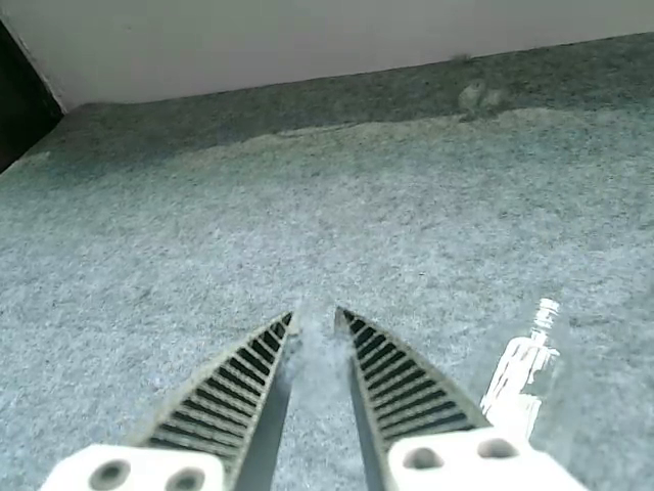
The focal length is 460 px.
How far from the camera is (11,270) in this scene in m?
0.353

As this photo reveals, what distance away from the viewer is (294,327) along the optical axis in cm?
12.2

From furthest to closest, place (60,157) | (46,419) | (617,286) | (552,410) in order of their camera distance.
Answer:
1. (60,157)
2. (46,419)
3. (617,286)
4. (552,410)

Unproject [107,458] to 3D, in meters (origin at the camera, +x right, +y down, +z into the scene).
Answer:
(-0.034, 0.033, 0.072)

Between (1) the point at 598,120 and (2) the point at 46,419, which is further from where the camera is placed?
(1) the point at 598,120

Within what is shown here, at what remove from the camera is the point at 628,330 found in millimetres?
206

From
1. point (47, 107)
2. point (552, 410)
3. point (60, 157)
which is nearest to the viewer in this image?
point (552, 410)

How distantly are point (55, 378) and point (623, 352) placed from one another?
295 mm

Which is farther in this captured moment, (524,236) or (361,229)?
(361,229)

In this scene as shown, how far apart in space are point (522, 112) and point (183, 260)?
264 mm

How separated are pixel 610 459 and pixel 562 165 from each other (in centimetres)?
17.9

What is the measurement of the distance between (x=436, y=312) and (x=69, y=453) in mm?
198

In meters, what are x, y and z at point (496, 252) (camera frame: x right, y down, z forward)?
(0.093, 0.004, 0.254)

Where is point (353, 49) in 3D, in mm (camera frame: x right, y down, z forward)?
(24, -184, 434)

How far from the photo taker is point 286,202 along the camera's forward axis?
33.2cm

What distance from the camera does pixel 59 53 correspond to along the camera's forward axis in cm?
50.4

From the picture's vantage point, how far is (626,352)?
19.9 cm

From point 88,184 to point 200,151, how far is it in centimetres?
10.7

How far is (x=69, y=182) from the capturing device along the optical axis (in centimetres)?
43.0

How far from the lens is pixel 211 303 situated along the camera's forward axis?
0.280 meters

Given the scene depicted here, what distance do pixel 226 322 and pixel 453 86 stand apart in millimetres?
268

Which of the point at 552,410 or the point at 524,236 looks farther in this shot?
the point at 524,236

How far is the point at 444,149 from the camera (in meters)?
0.328
